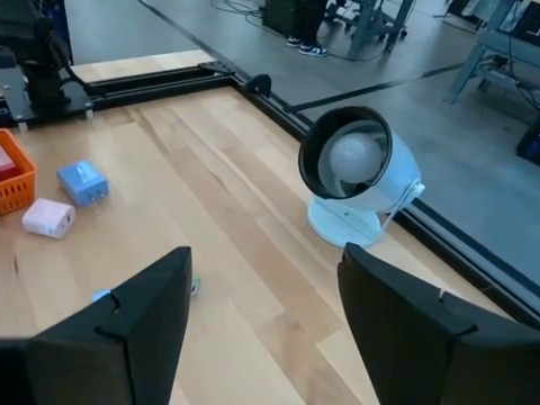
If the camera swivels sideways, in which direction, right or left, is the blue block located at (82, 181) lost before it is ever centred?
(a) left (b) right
b

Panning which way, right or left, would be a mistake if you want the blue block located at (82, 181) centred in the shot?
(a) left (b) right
b

